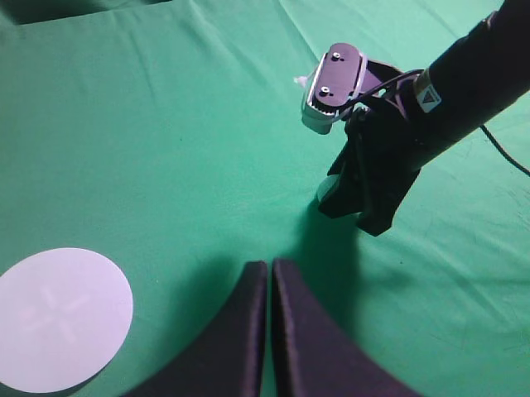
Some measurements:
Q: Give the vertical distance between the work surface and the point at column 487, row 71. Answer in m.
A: approximately 0.22 m
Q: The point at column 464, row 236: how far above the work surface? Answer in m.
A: approximately 0.00 m
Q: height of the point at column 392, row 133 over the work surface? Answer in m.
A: approximately 0.15 m
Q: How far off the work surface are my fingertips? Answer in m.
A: approximately 0.25 m
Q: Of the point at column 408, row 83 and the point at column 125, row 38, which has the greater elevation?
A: the point at column 408, row 83
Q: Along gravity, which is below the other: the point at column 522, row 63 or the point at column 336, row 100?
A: the point at column 336, row 100
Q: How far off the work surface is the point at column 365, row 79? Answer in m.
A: approximately 0.16 m
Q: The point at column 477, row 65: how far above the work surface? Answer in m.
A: approximately 0.22 m
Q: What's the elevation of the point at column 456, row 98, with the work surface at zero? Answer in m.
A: approximately 0.20 m
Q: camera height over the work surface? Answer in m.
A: approximately 0.37 m
